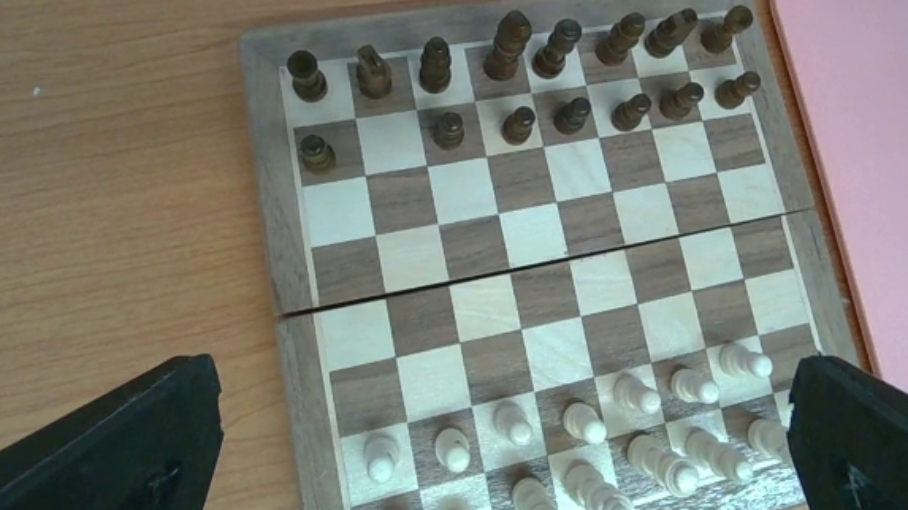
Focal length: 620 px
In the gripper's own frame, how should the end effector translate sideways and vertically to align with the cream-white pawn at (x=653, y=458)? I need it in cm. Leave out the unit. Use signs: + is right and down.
[6.8, 16.4]
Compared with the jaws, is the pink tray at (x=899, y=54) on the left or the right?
right
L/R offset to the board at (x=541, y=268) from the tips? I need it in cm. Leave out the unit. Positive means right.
1.8
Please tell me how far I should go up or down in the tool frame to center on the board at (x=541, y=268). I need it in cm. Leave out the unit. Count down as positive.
10.2
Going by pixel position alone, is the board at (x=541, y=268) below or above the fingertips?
above
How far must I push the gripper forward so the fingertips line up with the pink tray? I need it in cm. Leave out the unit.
32.5
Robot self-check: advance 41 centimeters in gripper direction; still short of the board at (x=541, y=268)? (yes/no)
no
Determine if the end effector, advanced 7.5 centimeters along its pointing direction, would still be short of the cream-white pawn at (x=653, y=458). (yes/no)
yes
